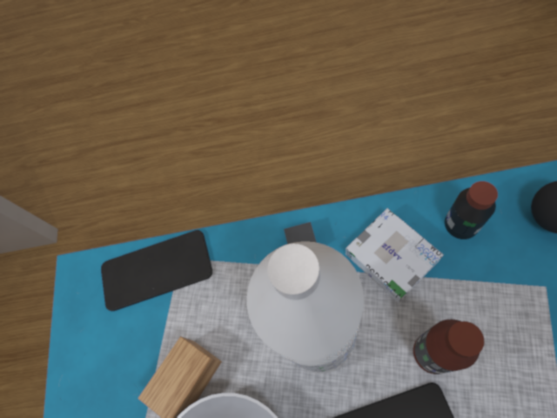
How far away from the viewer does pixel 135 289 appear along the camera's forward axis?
1.881ft

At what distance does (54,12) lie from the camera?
2.08 meters

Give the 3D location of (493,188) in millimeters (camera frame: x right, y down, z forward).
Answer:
(242, -23, 470)

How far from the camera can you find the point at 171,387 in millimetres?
475

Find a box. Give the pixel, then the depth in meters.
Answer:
(392, 254), 0.524 meters

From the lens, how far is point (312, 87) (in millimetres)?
1667

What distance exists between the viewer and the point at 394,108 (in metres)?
1.57

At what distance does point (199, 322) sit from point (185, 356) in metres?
0.07

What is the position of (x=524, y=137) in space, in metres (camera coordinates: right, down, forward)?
(0.858, -0.251, 1.452)

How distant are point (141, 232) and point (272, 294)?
4.386 ft

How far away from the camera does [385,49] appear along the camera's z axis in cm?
169.4

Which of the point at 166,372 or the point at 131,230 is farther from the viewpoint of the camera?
the point at 131,230

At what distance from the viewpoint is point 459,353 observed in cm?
36.4

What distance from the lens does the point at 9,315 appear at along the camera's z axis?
1450 mm

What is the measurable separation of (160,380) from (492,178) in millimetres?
503

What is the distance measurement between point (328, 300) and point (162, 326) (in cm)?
35.7

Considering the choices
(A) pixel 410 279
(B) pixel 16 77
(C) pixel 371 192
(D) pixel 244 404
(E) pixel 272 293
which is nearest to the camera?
(E) pixel 272 293

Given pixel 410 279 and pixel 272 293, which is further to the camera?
pixel 410 279

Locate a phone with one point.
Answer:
(155, 270)
